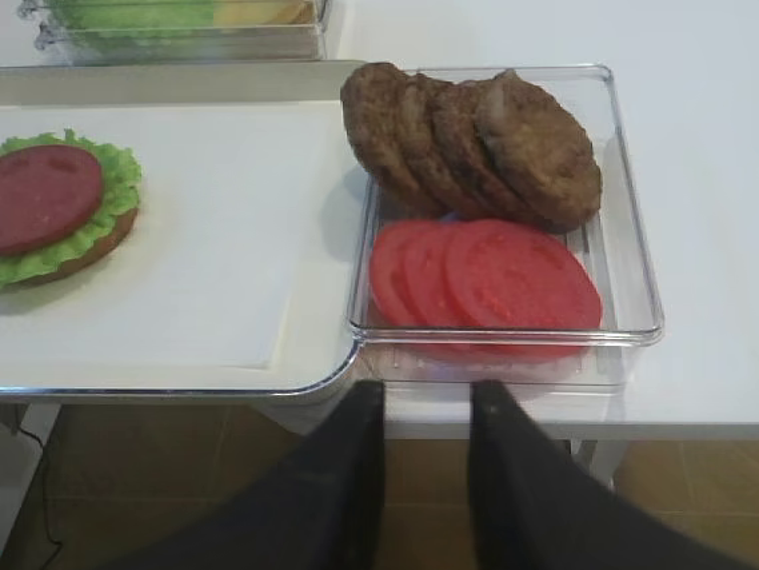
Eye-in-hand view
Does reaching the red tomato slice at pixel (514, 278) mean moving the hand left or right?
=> right
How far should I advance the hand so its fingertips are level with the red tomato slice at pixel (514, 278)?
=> around 7.6 inches
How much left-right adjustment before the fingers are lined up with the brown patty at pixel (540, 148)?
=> 2.4 inches right
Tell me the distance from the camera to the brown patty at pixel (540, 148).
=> around 13.7 inches
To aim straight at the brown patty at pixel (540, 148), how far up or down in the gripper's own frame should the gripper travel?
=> 0.5 inches up
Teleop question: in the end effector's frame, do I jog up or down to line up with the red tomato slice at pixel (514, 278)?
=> down
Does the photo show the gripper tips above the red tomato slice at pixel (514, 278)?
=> no
